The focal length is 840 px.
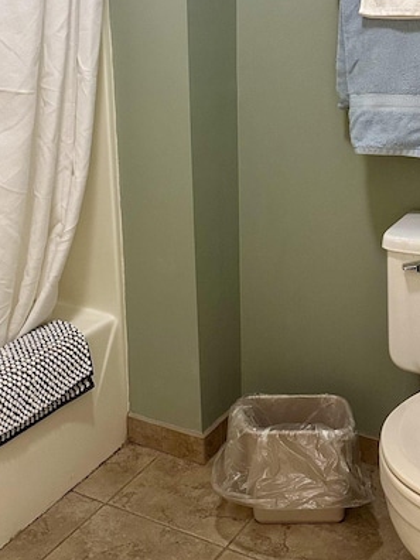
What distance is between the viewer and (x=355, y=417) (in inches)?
87.9

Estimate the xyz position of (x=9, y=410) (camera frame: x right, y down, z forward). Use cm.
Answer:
(-44, 28, 185)

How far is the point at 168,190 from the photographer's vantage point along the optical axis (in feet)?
6.63

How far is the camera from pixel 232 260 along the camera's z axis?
2.22 meters

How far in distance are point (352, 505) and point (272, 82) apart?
1009 millimetres

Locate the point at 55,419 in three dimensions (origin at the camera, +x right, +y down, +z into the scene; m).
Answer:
(-0.37, 0.33, 2.04)

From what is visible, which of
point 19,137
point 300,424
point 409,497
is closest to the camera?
point 409,497

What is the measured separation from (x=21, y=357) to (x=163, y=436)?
0.52 m

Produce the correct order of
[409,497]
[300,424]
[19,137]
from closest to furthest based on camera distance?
1. [409,497]
2. [19,137]
3. [300,424]

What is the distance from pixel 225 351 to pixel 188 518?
433 millimetres

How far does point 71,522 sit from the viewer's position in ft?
6.73

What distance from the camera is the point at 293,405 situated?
218 centimetres

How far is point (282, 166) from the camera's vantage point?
6.87 ft

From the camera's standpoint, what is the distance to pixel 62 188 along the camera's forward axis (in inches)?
77.7

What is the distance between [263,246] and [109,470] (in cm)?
70

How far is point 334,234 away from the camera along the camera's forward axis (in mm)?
2085

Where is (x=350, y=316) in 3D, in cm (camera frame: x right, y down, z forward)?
(35, 9, 214)

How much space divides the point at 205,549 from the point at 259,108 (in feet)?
3.42

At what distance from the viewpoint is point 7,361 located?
6.26 feet

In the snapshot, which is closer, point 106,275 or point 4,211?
point 4,211

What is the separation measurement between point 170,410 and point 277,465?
14.1 inches

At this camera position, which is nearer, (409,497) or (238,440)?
(409,497)

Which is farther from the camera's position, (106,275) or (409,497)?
(106,275)
